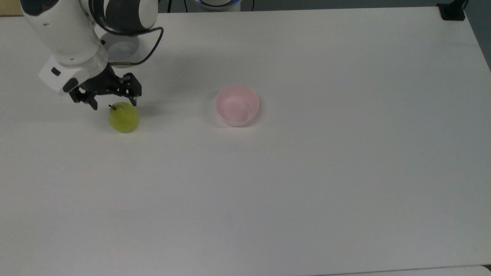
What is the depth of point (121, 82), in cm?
75.4
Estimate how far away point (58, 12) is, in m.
0.525
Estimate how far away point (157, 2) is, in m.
0.611
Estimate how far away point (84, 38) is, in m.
0.589
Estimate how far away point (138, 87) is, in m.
0.794
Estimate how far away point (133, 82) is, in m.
0.759
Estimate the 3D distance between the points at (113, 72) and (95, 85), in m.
0.053
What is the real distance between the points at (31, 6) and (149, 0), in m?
0.179
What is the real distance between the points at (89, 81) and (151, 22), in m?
0.183
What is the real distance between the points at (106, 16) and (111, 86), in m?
0.198
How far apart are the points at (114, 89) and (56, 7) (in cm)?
25.6
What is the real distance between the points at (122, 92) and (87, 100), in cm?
8.8
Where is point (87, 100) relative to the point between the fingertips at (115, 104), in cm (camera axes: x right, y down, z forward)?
-4.5, -0.4, -5.0
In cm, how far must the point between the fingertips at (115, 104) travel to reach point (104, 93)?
6.8
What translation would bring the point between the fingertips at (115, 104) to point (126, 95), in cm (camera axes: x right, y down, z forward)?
4.4, -1.5, -5.0
